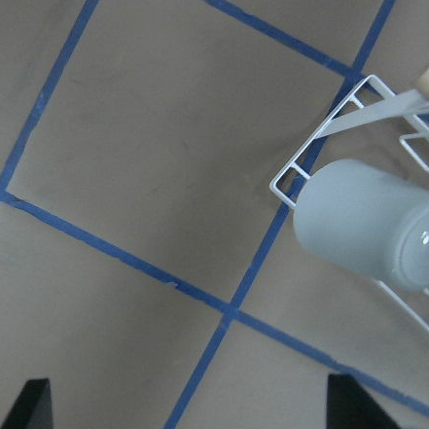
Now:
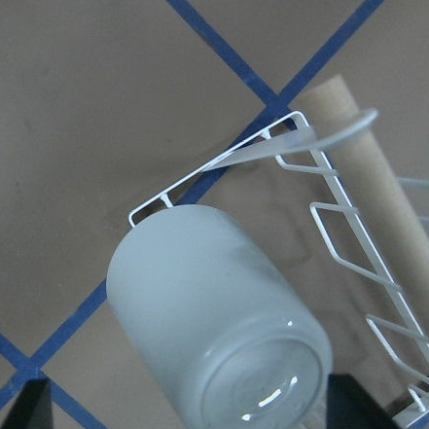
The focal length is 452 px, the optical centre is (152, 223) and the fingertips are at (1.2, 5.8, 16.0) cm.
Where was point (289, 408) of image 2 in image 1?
out of view
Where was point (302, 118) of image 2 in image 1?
[375, 79]
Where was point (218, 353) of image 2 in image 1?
[402, 232]
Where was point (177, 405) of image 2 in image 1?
[383, 270]
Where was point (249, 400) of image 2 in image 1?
[424, 255]
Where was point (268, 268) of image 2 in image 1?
[405, 182]
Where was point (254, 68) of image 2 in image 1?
[328, 54]
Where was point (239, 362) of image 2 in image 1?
[415, 235]
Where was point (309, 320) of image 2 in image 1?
out of view
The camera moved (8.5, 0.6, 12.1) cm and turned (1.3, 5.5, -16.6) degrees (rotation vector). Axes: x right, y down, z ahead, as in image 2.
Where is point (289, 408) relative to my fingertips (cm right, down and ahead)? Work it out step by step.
Same point in image 1: out of view, so can't triangulate
Depth ≈ 15.3 cm
Right of the camera = (x − centre x) × depth ÷ focal length = (289 − 152) × 15.3 ÷ 452 = 4.6 cm
Down from the camera = (y − centre y) × depth ÷ focal length = (408 − 223) × 15.3 ÷ 452 = 6.3 cm
Offset = (right, down, depth) − fingertips = (4.6, 6.3, 15.3) − (1.2, 5.8, 16.0) = (3.4, 0.5, -0.7) cm
Between the fingers? maybe
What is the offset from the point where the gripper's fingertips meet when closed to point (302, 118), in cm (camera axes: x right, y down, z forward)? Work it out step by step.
Same point in image 1: (375, 79)
Lens distortion: small
Without the rotation = (375, 79) rotated by (-1.3, -5.5, 16.6) degrees = (351, 156)
Shift in x = 351 − 302 = 49 px
Pixels from centre = 351 − 152 = 199 px
Depth = (focal length × move right − pixels from centre × move ahead) ÷ shift = (452 × 8.5 − 199 × 12.1) ÷ 49 = (3842 − 2407.9) ÷ 49 = 1434.1 ÷ 49 = 29.3 cm
Right of the camera = (x − centre x) × depth ÷ focal length = (302 − 152) × 29.3 ÷ 452 = 9.7 cm
Down from the camera = (y − centre y) × depth ÷ focal length = (118 − 223) × 29.3 ÷ 452 = -6.8 cm
Offset = (right, down, depth) − fingertips = (9.7, -6.8, 29.3) − (1.2, 5.8, 16.0) = (8.5, -12.6, 13.3) cm
Between the fingers? no
